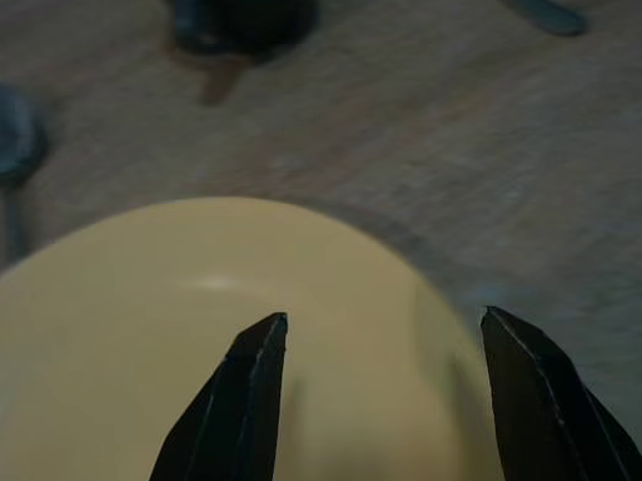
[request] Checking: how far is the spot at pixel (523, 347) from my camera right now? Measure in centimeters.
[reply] Roughly 8.5 cm.
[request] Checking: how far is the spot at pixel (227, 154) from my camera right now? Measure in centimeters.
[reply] Roughly 25.4 cm.
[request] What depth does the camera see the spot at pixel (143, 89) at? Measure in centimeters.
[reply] Roughly 30.1 cm.
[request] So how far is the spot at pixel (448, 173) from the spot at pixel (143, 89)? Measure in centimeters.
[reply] Roughly 18.6 cm.
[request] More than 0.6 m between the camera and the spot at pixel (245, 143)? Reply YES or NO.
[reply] NO.
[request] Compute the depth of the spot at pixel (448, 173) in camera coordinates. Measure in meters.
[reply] Roughly 0.219 m.
